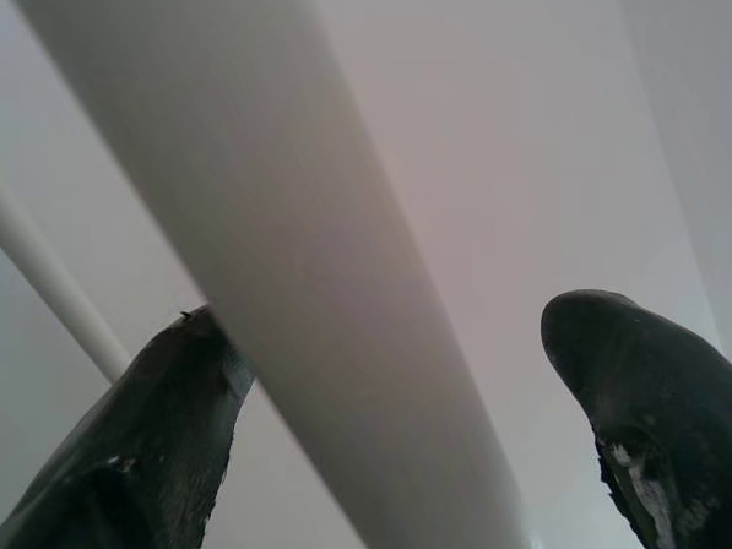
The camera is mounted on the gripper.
quick q: the spot at 549,347 farther from cam than the spot at 171,451? Write 1 for yes and 0 for no.
Answer: 1
please estimate depth for the spot at 649,324
Answer: 3.0 inches
Relative to the spot at 70,440, how far back does the spot at 559,368 sit?
Answer: 1.3 inches
depth from camera for the spot at 579,367
Answer: 3.4 inches
what depth is the spot at 618,391 at
Answer: 2.9 inches
